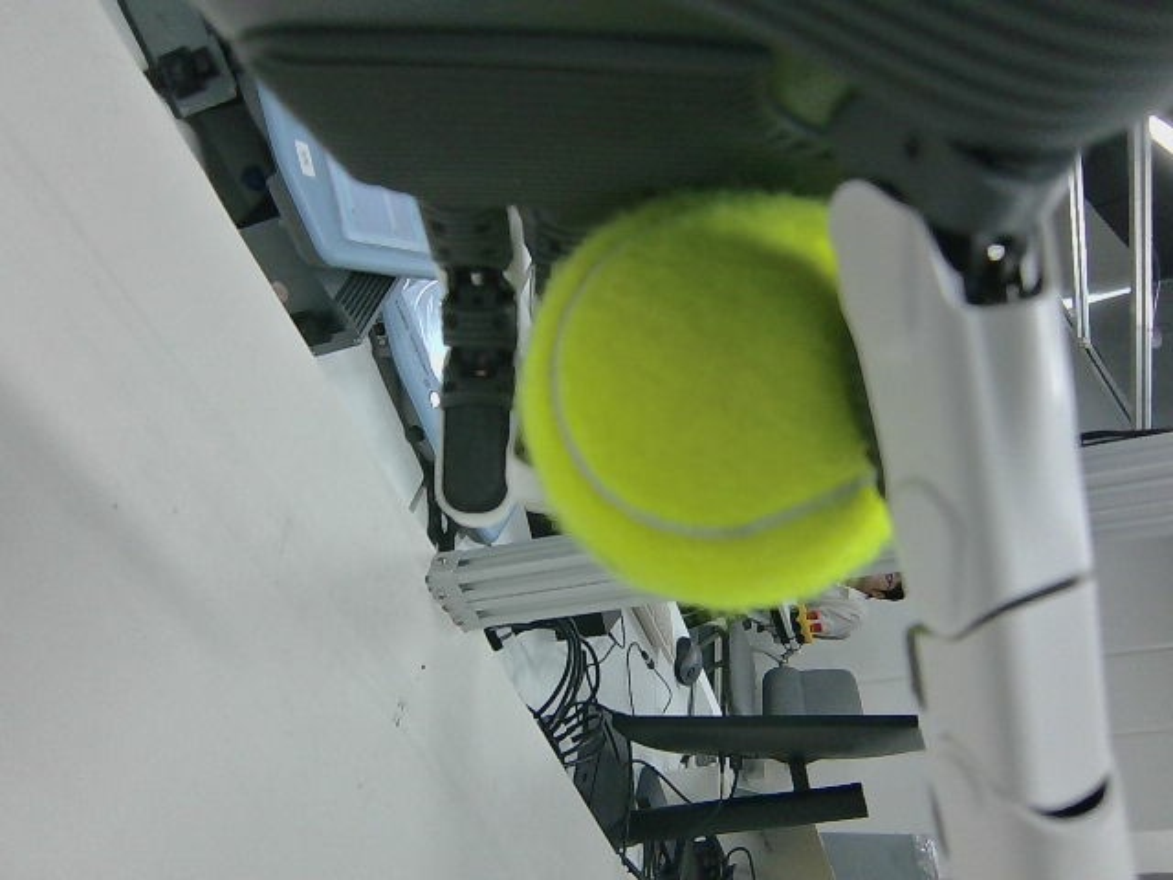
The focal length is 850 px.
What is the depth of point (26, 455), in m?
0.351
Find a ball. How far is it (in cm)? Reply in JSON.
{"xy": [693, 435], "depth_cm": 10.5}
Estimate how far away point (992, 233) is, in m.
0.071
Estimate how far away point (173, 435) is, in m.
0.431
